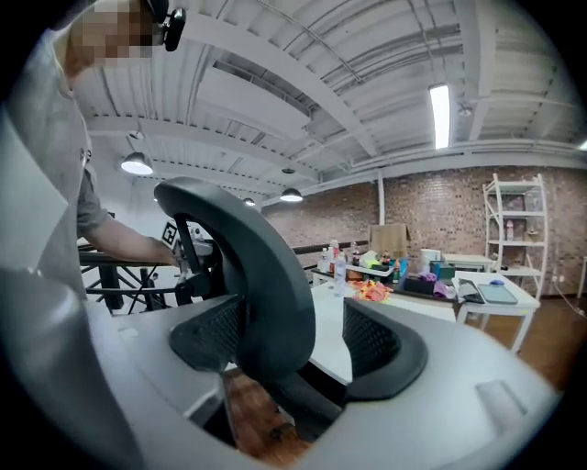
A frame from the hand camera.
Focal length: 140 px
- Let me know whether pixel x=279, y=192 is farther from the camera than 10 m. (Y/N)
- N.
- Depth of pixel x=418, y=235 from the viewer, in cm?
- Around 216.3 cm.
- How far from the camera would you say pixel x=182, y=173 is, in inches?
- Around 122.5 in.
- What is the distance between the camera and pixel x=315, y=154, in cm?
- Around 301.1 cm.
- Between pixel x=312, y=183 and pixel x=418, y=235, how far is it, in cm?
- Around 343.1 cm.
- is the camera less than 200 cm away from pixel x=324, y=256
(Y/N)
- Y.
